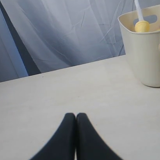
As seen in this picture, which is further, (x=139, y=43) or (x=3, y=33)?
(x=3, y=33)

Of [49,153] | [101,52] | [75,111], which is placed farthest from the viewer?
[101,52]

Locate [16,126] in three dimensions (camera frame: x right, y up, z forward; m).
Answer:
(-0.155, -0.114, 0.467)

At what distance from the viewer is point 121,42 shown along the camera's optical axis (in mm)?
818

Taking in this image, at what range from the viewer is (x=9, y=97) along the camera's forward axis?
61.0 cm

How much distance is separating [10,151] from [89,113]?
0.185m

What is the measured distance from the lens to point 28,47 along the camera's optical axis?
941 millimetres

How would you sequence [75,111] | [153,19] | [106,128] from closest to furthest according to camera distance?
[106,128] → [75,111] → [153,19]

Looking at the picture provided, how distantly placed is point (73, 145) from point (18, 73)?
3.495ft

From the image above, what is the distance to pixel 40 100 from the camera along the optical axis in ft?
1.798

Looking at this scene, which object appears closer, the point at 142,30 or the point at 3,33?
the point at 142,30

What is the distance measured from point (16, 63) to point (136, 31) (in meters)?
0.722

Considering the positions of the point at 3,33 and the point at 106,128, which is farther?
the point at 3,33

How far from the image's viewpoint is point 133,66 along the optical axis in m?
0.504

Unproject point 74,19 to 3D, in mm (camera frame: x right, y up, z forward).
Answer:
(-22, 252, 796)

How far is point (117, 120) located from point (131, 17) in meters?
0.348

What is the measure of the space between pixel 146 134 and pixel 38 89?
36.4 cm

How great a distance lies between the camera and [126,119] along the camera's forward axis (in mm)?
401

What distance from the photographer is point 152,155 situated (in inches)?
12.51

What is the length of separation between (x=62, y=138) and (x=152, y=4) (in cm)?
76.8

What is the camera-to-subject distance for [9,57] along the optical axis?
1.026 metres

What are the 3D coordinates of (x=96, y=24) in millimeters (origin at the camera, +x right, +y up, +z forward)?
(68, 229, 788)

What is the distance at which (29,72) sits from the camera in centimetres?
103.6
